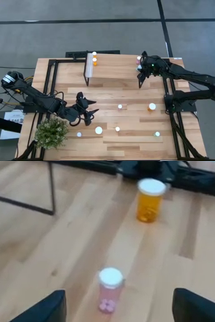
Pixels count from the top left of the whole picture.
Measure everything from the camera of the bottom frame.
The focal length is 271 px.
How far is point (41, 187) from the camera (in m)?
0.573
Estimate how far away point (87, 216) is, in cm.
50.7
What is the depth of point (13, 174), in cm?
61.3
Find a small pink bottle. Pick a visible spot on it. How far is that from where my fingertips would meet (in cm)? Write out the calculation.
Where the fingertips would meet: at (119, 301), depth ≈ 11.0 cm
Small pink bottle: at (110, 290), depth ≈ 31.9 cm
Forward = object depth - fingertip depth = 31.9 - 11.0 = 20.9 cm
Right of the fingertips ≈ 0.9 cm
Down from the fingertips ≈ 2.3 cm
Distance = √(forward² + right² + down²) = √(20.9² + 0.9² + 2.3²) = 21.0 cm
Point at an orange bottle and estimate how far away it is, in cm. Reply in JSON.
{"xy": [150, 198], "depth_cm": 46.1}
